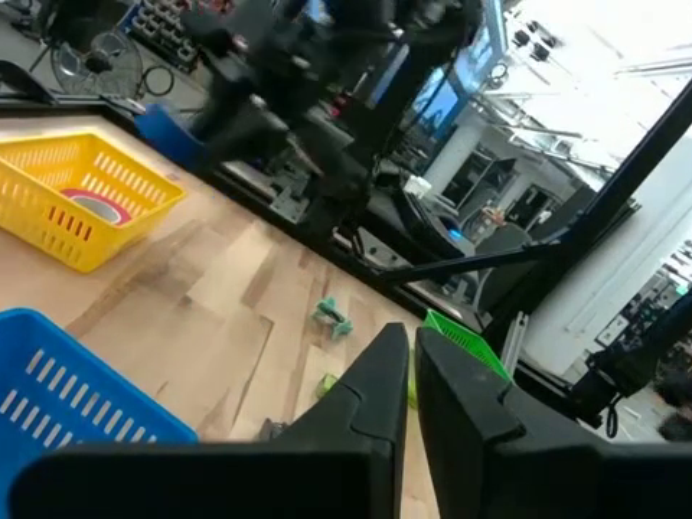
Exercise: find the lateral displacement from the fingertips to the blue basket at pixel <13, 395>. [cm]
21.7 cm left
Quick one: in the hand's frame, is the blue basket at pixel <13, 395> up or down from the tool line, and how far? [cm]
10.8 cm down
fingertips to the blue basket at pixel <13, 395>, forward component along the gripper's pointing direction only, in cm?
around 12.8 cm
